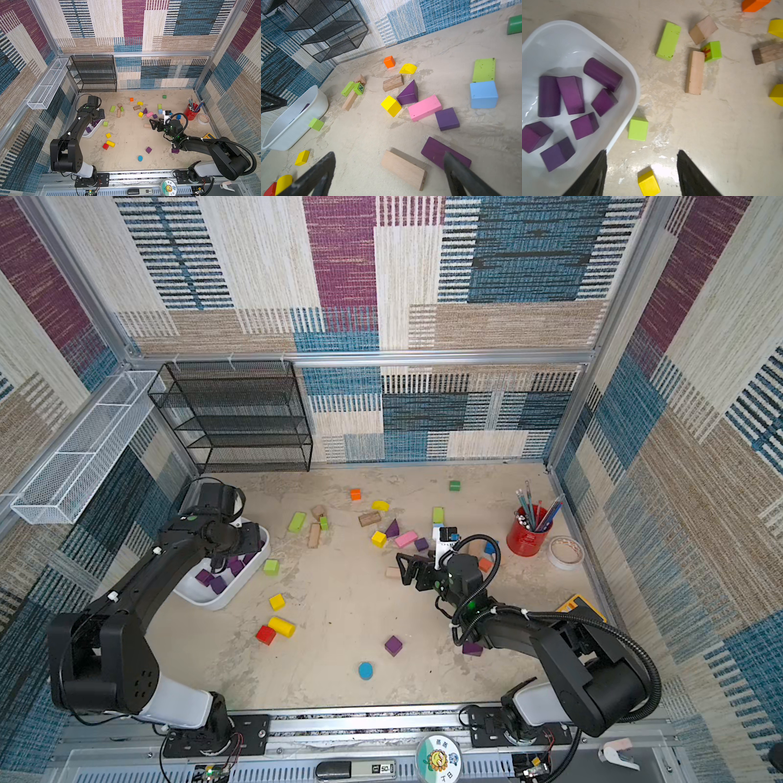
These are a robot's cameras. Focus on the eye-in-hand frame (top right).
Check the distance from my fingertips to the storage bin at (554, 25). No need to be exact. Approx. 0.18 m
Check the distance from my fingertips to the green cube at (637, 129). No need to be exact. Approx. 0.09 m
